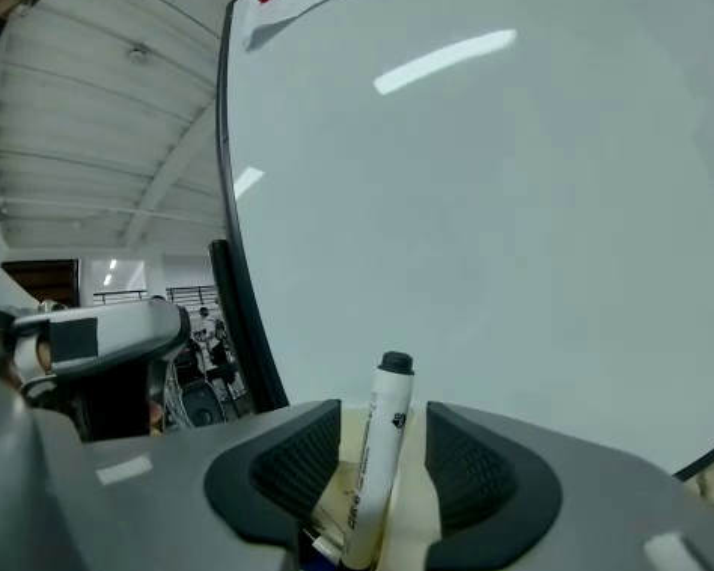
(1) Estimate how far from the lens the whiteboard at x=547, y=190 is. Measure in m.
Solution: I'd estimate 0.092 m.
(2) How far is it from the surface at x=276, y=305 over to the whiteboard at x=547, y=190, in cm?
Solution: They're about 19.6 cm apart.
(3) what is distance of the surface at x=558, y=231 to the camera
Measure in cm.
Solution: I'd estimate 9.1 cm.
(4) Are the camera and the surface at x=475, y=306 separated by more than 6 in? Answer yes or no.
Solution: no
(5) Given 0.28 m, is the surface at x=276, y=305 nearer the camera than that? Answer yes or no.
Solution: yes
